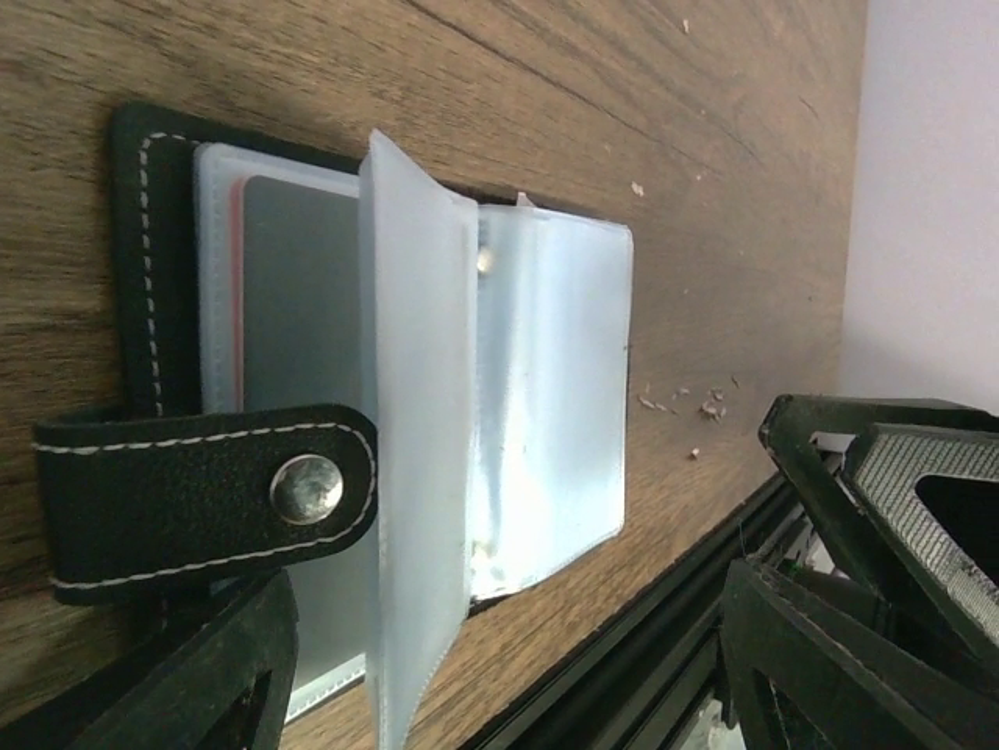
<question>Give your best guess for how wide the strap at pixel x=153, y=503 is. (Unit: m) Format: JSON</question>
<answer>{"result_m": 0.021}</answer>
